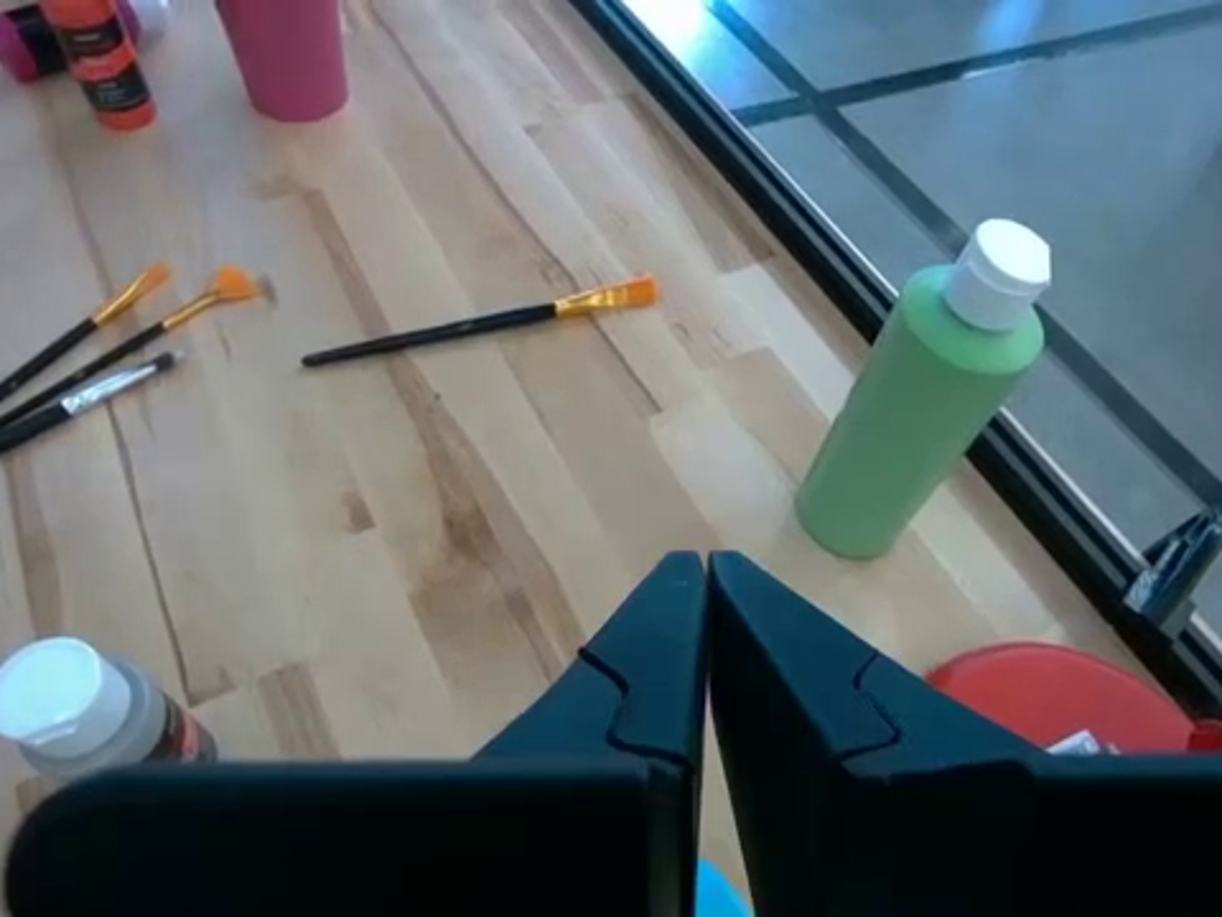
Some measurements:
In this image, is the green bottle narrower than 0.06 meters?

yes

